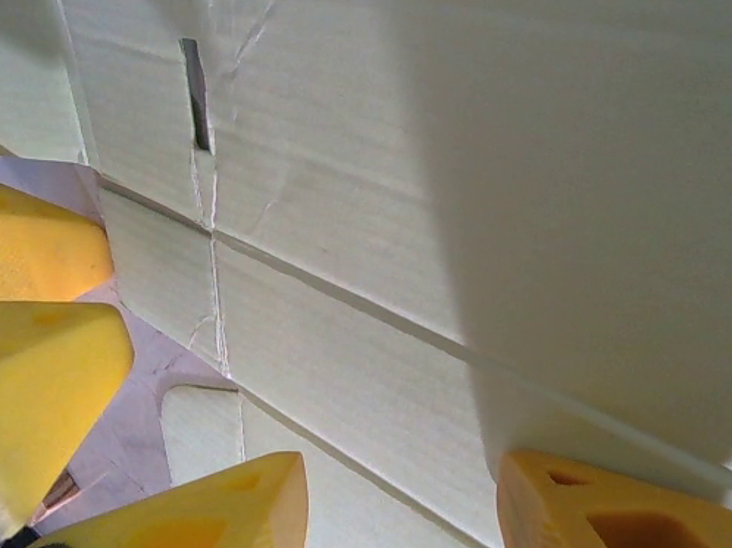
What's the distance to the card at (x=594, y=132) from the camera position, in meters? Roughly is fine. 0.06 meters
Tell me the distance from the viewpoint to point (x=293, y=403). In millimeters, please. 124 millimeters
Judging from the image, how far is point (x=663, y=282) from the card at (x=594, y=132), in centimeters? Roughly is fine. 2 centimeters
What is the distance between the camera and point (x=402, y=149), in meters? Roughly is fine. 0.08 meters
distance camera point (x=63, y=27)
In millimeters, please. 127 millimeters
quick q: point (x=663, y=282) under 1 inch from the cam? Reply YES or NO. NO
